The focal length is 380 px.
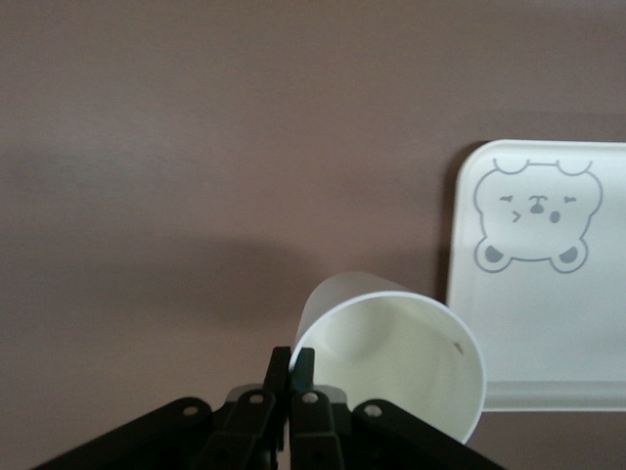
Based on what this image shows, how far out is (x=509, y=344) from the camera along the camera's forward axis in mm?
314

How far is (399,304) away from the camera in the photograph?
21.9cm

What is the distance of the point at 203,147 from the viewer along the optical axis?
0.926ft

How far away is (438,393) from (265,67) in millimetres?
239

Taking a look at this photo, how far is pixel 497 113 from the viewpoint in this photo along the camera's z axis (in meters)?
0.284

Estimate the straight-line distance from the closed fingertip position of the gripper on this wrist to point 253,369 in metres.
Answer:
0.162

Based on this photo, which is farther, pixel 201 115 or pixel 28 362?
pixel 28 362

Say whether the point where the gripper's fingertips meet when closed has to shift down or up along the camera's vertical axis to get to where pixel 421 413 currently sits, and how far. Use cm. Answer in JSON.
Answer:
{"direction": "down", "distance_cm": 1.9}

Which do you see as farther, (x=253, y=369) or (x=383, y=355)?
(x=253, y=369)

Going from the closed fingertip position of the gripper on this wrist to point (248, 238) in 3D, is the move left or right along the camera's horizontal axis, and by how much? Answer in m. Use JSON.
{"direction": "left", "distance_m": 0.042}

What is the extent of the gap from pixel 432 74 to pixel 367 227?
12.3 cm

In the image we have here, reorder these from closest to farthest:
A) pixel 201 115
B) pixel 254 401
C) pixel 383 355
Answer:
pixel 254 401 → pixel 383 355 → pixel 201 115

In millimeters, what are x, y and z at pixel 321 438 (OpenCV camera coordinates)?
(1, 50, 94)

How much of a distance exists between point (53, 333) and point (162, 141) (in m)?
0.180

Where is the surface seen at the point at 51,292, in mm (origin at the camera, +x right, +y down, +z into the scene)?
(-210, 42, 297)

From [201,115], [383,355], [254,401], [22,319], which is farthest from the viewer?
[22,319]

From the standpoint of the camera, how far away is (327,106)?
280mm

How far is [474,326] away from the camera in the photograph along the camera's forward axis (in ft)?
1.017

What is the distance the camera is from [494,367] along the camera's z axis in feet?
1.039

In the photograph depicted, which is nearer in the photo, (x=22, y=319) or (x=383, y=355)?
(x=383, y=355)

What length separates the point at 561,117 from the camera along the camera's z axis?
0.939 ft

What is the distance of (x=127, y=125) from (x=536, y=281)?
34.0 centimetres

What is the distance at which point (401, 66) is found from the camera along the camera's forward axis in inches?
10.89

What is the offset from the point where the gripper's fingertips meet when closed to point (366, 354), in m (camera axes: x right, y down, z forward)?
(0.040, 0.005, 0.057)

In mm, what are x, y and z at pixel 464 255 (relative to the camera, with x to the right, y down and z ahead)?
(117, 12, 299)

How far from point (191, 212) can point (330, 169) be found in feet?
0.365

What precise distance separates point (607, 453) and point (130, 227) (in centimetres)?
45.4
